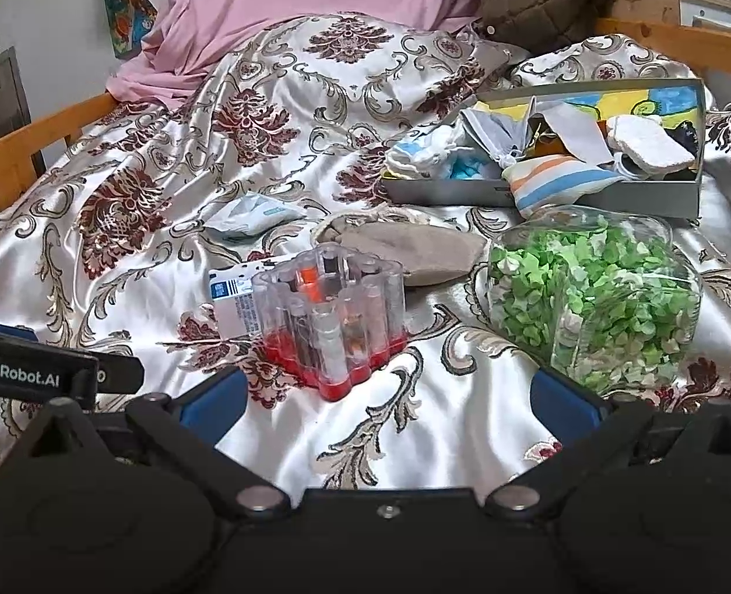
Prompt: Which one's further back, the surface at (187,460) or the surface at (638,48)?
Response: The surface at (638,48)

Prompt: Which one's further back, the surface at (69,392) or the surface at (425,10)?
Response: The surface at (425,10)

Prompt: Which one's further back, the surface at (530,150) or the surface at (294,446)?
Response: The surface at (530,150)

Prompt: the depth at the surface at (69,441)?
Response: Roughly 7.1 centimeters

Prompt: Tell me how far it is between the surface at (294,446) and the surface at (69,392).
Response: Roughly 13.3 centimeters

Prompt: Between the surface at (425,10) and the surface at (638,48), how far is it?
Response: Roughly 68.9 centimeters

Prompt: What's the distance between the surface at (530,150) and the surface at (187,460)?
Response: Roughly 39.8 centimeters

